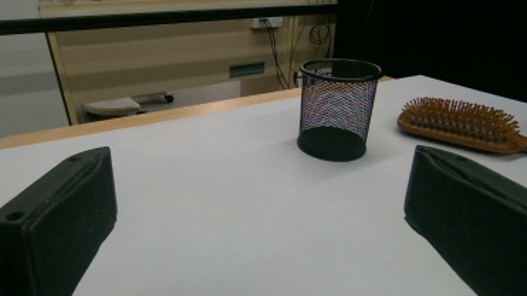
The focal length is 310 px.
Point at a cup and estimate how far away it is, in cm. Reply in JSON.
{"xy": [338, 107], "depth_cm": 32.7}
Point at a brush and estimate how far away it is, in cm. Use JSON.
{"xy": [459, 120], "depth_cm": 38.4}
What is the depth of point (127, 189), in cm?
31.1
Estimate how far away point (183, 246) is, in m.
0.242
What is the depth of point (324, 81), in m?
0.321
